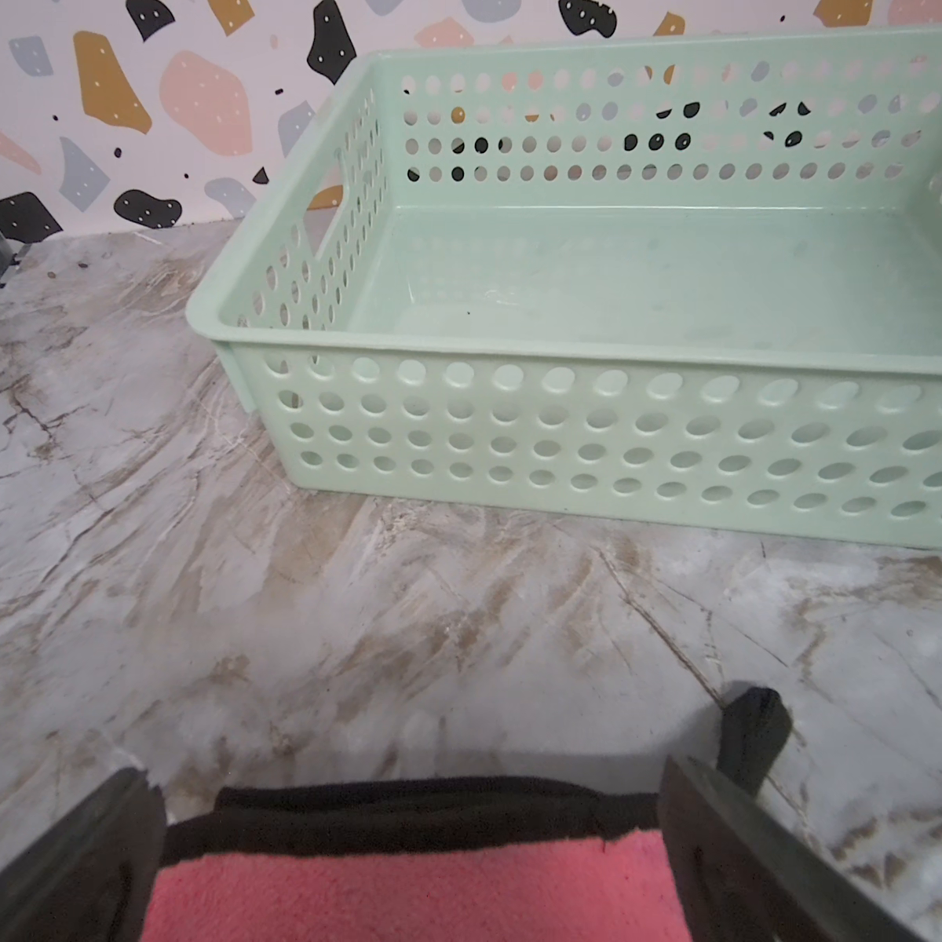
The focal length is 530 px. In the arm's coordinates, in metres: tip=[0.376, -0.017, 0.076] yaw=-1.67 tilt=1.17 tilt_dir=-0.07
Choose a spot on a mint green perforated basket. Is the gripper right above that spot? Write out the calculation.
Mint green perforated basket: at (644, 441)
Where the gripper would land: (426, 827)
Gap right in the picture ≈ 0.071 m
Gap up in the picture ≈ 0.093 m
Picture right, in the arm's axes = (cos(yaw), sin(yaw)) = (cos(-1.67), sin(-1.67)) = (-0.099, -0.995)
Picture up, in the arm's axes = (-sin(yaw), cos(yaw)) = (0.995, -0.099)
Move = gap right × picture right + gap up × picture up = 0.071 × (-0.099, -0.995) + 0.093 × (0.995, -0.099) = (0.086, -0.080) m
Goal = tip + move = (0.376, -0.017) + (0.086, -0.080) = (0.462, -0.097) m
Distance to move = √(0.086² + (-0.080)²) = 0.117 m
Lined up (within 0.02 m)? 0.117 ≥ 0.02, so no
